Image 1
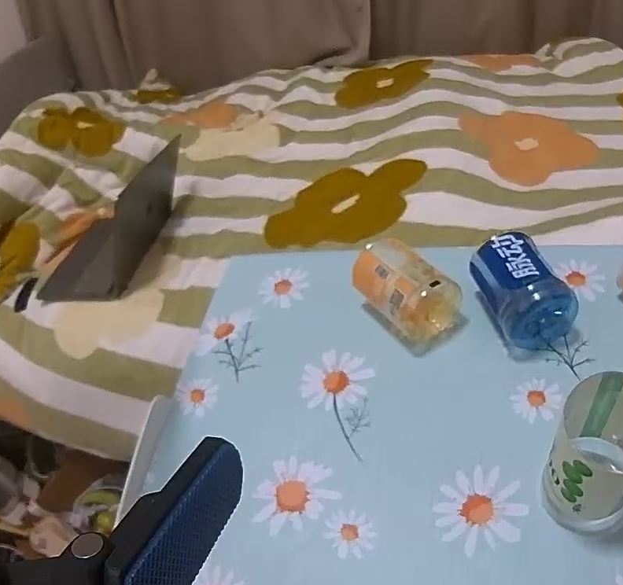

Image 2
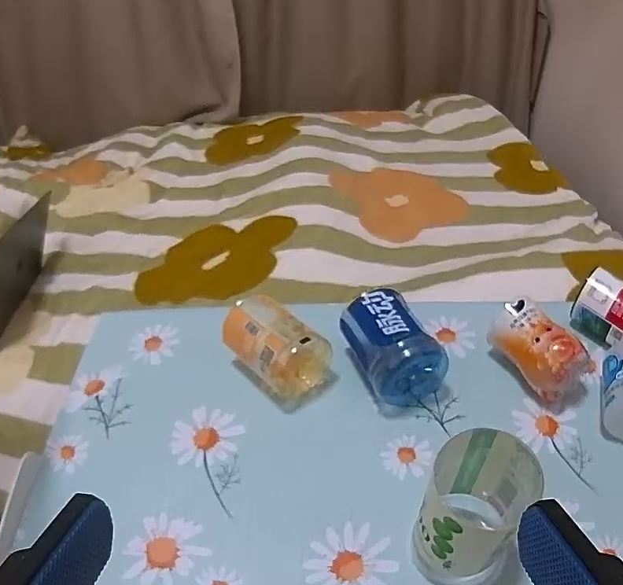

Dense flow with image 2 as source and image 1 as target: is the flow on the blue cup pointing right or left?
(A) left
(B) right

(B)

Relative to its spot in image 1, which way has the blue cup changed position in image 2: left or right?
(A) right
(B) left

(B)

